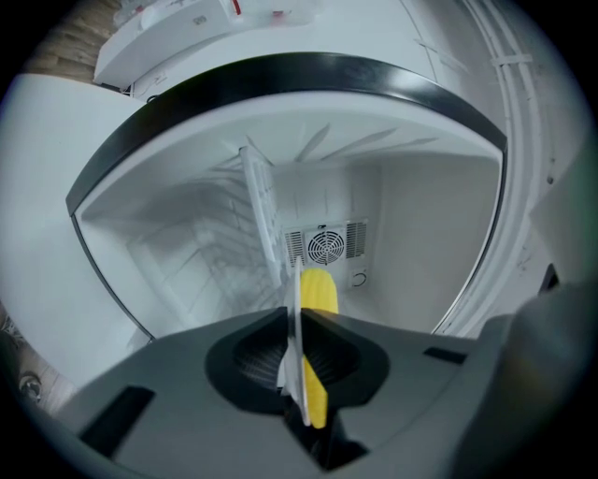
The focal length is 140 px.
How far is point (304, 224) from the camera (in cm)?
28.4
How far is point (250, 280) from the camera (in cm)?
33.6
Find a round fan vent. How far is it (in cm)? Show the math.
Location: (327, 247)
Edge pixels: (309, 255), (342, 239)
Apparent size = √((342 − 309)² + (255 − 239)²) = 37 px
True size ≈ 8.4 cm
Depth = focal length × true size / apparent size = 140 × 8.4 / 37 = 31.8 cm
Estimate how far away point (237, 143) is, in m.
0.066
